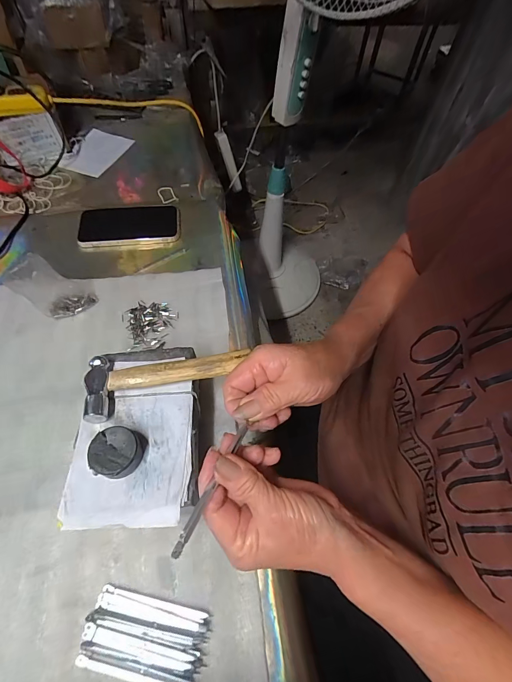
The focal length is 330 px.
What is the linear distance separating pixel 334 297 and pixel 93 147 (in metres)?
0.774

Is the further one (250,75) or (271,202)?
(250,75)

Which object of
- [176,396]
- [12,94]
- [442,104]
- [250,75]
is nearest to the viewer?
[176,396]

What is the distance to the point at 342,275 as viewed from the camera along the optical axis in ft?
3.717

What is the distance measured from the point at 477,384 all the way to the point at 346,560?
0.137m

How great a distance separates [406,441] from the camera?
25.1 centimetres

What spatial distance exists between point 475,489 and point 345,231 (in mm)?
1148

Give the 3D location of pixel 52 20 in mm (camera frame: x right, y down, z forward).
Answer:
(-387, -611, 629)

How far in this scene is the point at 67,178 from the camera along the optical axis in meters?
0.585

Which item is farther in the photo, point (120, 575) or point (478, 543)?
point (120, 575)

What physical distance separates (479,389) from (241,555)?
0.602 feet

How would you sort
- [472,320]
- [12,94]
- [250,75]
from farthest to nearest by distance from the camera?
1. [250,75]
2. [12,94]
3. [472,320]

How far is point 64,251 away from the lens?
0.475 metres

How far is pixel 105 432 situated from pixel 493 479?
0.904 ft

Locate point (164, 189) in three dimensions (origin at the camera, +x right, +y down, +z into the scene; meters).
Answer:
(-0.156, -0.259, 0.564)

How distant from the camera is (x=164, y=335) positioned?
41.5cm

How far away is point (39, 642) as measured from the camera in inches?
10.38

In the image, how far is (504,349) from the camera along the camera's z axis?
7.53 inches

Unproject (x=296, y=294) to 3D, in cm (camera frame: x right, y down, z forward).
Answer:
(13.2, -15.1, 107.2)

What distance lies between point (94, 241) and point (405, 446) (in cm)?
47.1

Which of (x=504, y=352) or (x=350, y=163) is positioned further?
(x=350, y=163)

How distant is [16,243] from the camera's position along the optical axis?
0.470 metres

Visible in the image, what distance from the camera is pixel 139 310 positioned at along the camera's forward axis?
16.93 inches
